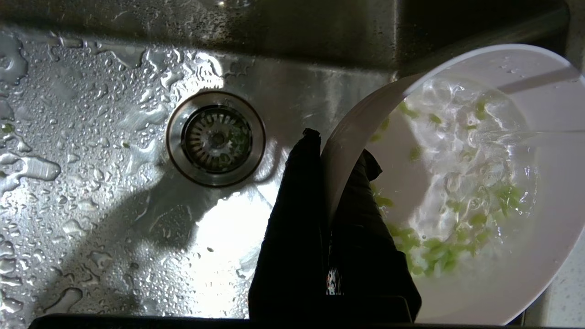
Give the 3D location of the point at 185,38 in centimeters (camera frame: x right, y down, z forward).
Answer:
(-11.8, -14.3, 32.1)

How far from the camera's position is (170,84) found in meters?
0.341

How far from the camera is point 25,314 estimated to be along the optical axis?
0.335 metres

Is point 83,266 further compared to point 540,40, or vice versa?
point 83,266

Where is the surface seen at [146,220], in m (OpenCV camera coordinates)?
(-0.179, 0.061, 0.358)

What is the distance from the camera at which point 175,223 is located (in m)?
0.367

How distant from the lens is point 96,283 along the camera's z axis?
0.351 m

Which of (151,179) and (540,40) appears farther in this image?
(151,179)

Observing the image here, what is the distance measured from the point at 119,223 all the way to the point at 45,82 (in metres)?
0.169

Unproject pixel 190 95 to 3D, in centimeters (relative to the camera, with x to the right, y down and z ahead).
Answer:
(-12.2, -8.7, 35.0)

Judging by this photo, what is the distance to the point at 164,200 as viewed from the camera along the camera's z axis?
360 millimetres

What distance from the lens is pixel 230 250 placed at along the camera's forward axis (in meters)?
0.387

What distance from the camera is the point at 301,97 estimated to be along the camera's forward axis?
38.4cm

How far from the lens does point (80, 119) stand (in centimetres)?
32.2

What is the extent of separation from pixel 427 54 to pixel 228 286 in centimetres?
37.4

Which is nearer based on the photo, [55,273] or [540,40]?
[540,40]

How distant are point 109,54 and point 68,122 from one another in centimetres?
8.5

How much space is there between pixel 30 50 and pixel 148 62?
0.109m

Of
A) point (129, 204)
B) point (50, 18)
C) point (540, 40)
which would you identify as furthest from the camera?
point (129, 204)

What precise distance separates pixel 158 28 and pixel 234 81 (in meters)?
0.097

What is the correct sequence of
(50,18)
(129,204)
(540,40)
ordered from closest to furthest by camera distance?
1. (540,40)
2. (50,18)
3. (129,204)

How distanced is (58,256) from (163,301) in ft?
0.424

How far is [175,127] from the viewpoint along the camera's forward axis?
351mm
